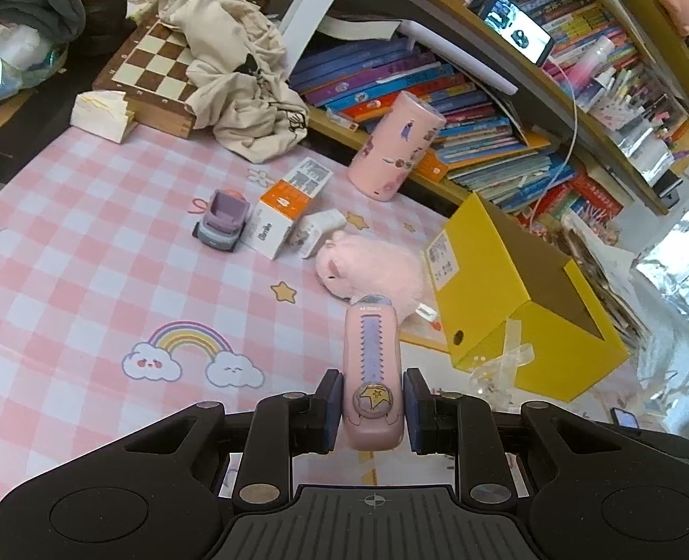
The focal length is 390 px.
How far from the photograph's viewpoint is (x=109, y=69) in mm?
376

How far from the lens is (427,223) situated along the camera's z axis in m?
0.660

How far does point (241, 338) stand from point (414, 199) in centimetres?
51.7

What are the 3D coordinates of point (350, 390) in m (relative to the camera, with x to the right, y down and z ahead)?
(0.002, 0.037, 0.129)

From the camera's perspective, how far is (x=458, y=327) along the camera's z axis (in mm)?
438

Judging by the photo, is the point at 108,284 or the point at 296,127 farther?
the point at 296,127

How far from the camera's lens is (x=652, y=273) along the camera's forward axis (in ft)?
4.391

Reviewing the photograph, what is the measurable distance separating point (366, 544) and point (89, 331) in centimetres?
26.3

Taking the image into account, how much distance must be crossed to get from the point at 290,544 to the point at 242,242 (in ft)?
1.174

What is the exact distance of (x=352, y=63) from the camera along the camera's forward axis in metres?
0.611

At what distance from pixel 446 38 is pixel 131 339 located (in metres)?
0.682

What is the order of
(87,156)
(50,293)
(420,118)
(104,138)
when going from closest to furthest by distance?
(50,293), (87,156), (104,138), (420,118)

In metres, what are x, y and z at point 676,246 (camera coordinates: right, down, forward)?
(1.405, -0.150, 1.239)

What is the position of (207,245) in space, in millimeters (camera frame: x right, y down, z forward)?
(-129, -33, 355)

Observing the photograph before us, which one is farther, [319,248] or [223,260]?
[319,248]

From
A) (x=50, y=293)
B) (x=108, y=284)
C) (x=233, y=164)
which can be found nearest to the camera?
(x=50, y=293)

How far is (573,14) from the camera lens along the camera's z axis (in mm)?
527

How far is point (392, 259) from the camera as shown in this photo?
36.9cm

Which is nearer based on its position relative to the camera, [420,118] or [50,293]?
[50,293]

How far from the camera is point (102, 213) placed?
310mm

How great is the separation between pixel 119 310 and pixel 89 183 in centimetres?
15.7

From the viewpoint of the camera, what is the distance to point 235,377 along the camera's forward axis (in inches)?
11.02

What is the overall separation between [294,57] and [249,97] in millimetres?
110
